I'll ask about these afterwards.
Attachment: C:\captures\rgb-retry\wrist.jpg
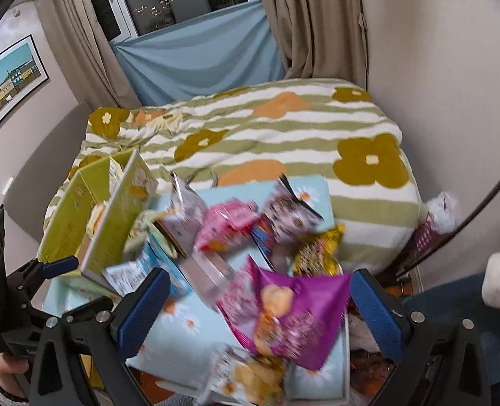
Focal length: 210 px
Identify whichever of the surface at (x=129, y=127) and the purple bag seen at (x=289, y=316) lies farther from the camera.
the surface at (x=129, y=127)
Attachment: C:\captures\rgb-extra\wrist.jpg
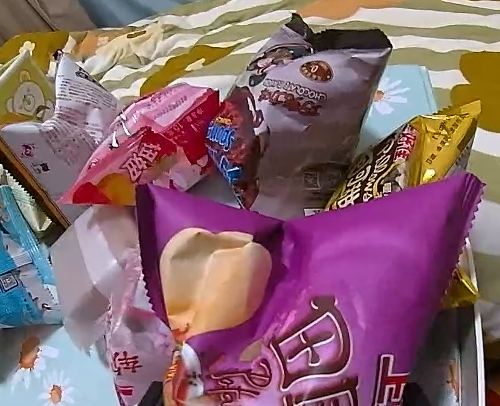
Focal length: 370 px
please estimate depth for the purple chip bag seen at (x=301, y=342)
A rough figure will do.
8 centimeters
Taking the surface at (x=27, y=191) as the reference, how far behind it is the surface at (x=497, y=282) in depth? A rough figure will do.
17 centimeters
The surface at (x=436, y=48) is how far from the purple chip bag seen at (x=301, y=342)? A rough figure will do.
69 centimeters
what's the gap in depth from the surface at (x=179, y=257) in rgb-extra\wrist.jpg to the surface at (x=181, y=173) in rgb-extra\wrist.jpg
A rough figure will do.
12 centimeters
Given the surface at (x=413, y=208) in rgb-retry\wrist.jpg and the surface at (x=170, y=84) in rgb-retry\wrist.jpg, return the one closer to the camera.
the surface at (x=413, y=208) in rgb-retry\wrist.jpg
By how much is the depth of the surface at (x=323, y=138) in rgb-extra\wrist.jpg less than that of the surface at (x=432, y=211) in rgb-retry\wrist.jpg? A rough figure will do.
39 centimeters
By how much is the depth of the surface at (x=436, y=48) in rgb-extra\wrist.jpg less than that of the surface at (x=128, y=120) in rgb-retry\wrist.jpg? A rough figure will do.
52 centimeters
